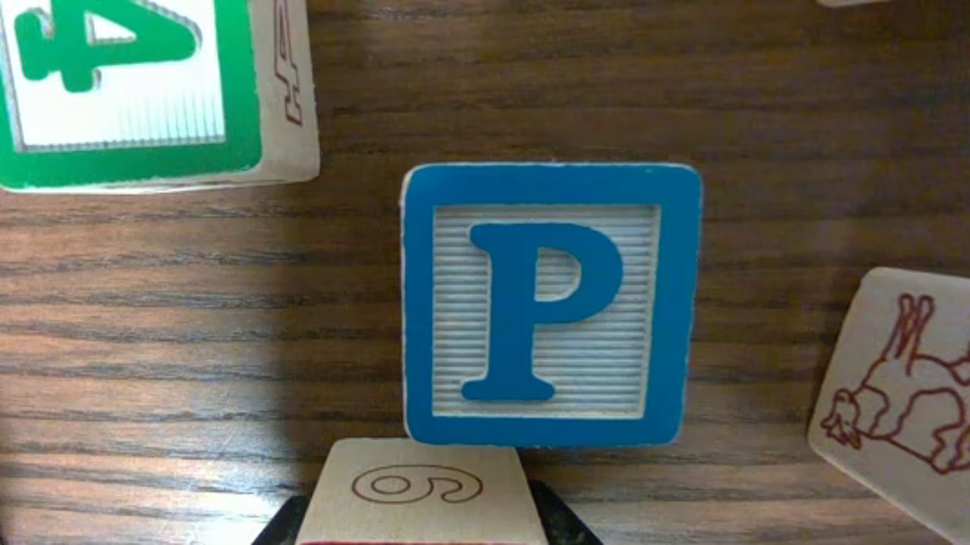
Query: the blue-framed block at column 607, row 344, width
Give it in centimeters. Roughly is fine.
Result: About 3cm.
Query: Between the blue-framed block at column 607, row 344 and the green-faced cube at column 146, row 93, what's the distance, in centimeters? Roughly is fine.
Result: About 5cm.
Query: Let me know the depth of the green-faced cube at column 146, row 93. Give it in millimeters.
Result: About 60mm.
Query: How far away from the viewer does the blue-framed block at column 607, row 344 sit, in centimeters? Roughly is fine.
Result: About 6cm.
